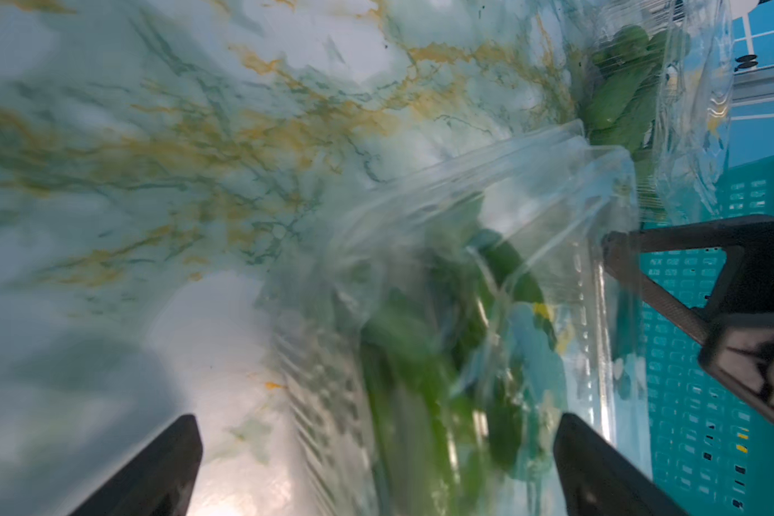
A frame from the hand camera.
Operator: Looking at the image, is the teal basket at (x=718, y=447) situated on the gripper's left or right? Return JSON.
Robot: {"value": "right"}
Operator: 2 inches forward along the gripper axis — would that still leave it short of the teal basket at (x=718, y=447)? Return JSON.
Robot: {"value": true}
